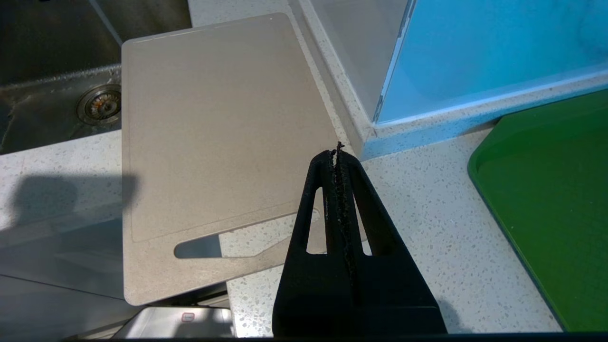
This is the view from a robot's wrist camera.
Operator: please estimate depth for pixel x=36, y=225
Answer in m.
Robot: 0.322 m
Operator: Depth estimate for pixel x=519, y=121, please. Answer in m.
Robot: 0.355 m
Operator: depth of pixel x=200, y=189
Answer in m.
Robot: 0.333 m
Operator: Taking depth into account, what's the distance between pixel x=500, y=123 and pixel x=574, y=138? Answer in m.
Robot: 0.105 m
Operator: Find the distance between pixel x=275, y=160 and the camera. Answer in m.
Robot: 0.351 m
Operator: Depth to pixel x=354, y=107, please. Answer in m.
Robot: 0.336 m
